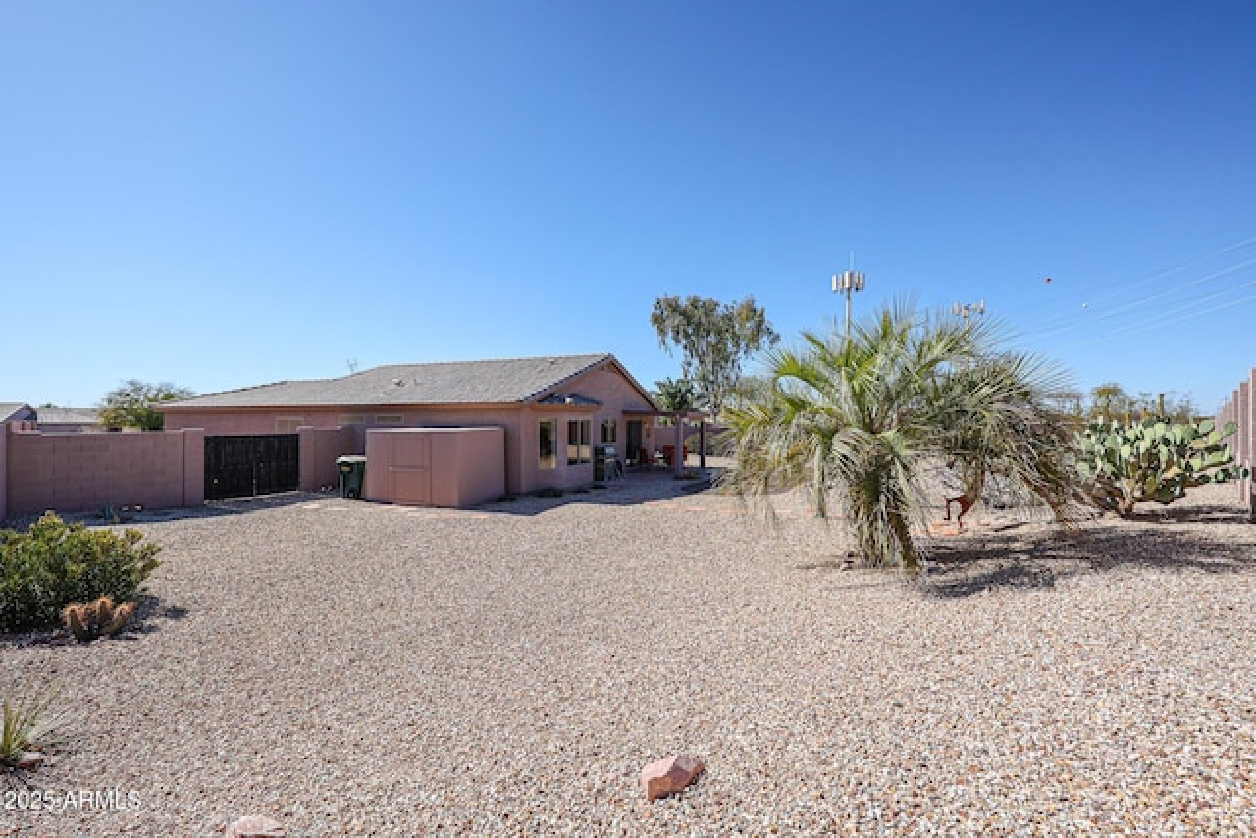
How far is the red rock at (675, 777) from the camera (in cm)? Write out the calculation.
Opposite edges: (640, 787), (703, 762)
Physical span ≈ 34.9 cm
Apparent span = √((703 − 640)² + (787 − 762)²) = 68 px
Focal length ≈ 620 px
Distance = focal length × physical span / apparent span = 620 × 34.9 / 68 = 318.2 cm
